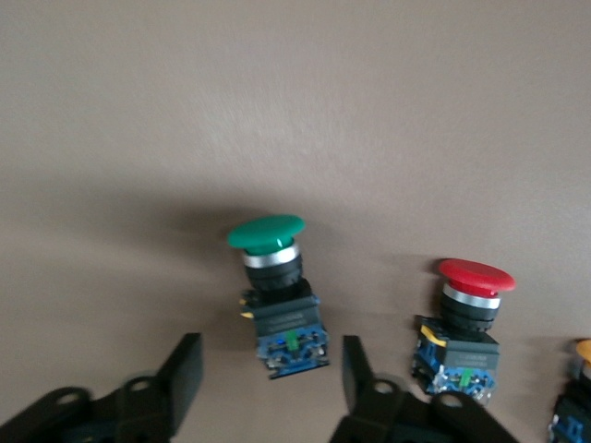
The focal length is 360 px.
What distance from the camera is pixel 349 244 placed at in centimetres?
20.4

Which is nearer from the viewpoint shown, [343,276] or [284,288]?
[284,288]

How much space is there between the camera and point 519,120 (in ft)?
0.678

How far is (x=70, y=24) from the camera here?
17.2 cm

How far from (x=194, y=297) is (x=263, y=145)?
91 mm

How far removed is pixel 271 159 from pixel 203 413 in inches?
5.93

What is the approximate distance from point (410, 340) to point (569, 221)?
123 mm

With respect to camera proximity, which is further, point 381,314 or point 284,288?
point 381,314

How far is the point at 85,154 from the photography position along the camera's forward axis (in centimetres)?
18.0

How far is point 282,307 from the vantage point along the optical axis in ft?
0.570

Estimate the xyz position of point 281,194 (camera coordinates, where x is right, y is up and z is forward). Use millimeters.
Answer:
(-9, 16, 195)

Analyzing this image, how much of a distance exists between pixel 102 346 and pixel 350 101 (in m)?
0.189

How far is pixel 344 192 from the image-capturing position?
199 mm

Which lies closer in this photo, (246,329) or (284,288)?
(284,288)

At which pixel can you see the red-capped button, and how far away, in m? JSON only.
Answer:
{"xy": [467, 328], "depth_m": 0.196}

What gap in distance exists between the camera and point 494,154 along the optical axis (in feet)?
0.681

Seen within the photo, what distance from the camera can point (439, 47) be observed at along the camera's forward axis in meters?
0.195

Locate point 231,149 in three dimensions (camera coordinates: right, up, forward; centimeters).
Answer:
(-3.5, 3.9, 18.9)

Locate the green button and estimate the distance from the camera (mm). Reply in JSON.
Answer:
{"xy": [277, 295], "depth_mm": 177}
